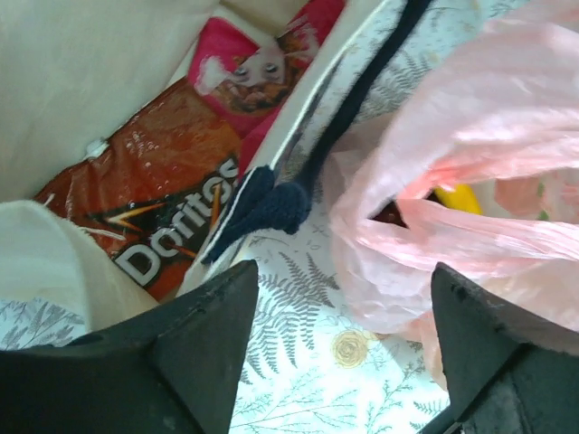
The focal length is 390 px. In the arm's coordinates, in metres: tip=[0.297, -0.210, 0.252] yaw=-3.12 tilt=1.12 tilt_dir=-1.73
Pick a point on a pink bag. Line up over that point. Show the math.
Pink bag: at (522, 122)
Going straight down, the gripper lands at: (257, 290)
Error right in the picture ≈ 0.085 m
Error up in the picture ≈ 0.070 m
Picture right, in the arm's axes = (cos(yaw), sin(yaw)) = (cos(-3.12), sin(-3.12)) = (-1.000, -0.022)
Picture up, in the arm's axes = (-sin(yaw), cos(yaw)) = (0.022, -1.000)
Move = error right × picture right + error up × picture up = 0.085 × (-1.000, -0.022) + 0.070 × (0.022, -1.000) = (-0.083, -0.072) m
Target = tip + move = (0.297, -0.210) + (-0.083, -0.072) = (0.214, -0.282) m
Distance to move = √((-0.083)² + (-0.072)²) = 0.110 m
Lined up to begin with (within 0.02 m)? 0.110 ≥ 0.02, so no
